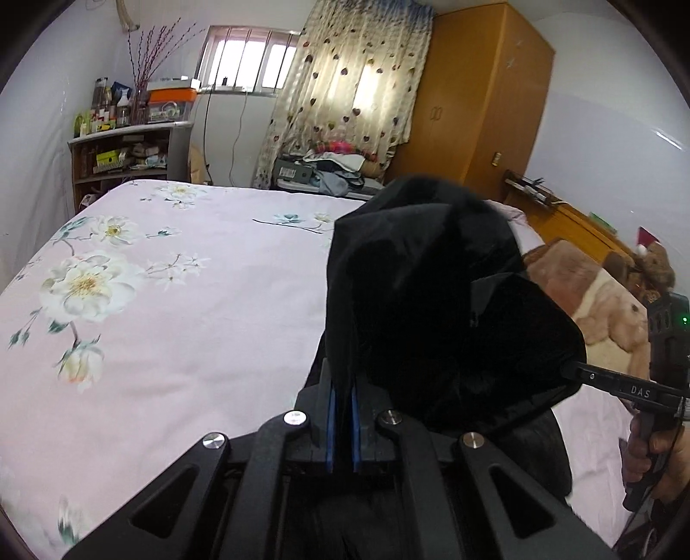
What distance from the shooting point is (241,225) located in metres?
0.64

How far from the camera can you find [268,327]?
392 millimetres

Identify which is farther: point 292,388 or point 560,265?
point 560,265

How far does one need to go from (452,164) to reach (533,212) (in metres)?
0.54

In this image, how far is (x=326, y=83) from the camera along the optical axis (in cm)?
129.5

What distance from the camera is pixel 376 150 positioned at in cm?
164.0

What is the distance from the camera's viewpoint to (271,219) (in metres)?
0.71

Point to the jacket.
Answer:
[431,301]

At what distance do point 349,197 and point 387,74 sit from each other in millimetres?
972

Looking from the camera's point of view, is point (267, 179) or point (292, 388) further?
point (267, 179)

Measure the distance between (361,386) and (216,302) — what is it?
0.36 metres

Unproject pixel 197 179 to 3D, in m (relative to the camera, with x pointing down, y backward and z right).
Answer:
(-0.714, -1.351, -0.877)

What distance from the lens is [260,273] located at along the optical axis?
19.43 inches

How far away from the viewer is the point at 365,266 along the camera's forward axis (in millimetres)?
126

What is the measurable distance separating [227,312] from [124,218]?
1.459 feet

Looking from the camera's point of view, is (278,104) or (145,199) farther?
(278,104)

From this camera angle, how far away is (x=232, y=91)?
1.21 m

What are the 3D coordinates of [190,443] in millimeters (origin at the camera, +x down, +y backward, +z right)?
(159, -220, -161)

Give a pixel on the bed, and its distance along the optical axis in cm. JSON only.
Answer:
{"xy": [173, 323], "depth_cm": 33.2}
